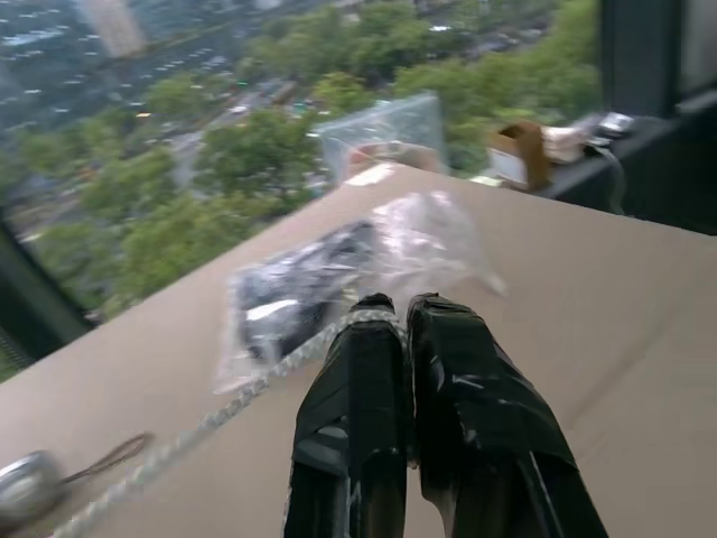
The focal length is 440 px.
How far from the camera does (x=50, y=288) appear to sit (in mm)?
829

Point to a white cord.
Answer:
(201, 432)

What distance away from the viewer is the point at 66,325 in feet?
2.740

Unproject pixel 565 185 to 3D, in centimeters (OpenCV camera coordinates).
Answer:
(40.6, -15.9, 84.0)

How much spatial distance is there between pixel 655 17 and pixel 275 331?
1.115 meters

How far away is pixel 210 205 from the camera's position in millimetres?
1008

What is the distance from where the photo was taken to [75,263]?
0.924 m

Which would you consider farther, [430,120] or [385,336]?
[430,120]

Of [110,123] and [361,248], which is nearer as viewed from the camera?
[361,248]

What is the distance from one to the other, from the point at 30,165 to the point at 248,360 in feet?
2.680

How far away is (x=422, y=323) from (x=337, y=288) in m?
0.252

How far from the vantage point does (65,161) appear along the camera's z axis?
879 mm

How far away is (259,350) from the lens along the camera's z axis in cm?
32.7

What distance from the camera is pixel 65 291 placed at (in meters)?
0.846

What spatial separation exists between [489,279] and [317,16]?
2.906 feet

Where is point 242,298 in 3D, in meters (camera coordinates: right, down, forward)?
(-0.099, 0.027, 0.401)

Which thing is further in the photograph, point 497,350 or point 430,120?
point 430,120

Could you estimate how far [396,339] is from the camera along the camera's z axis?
3.05 inches
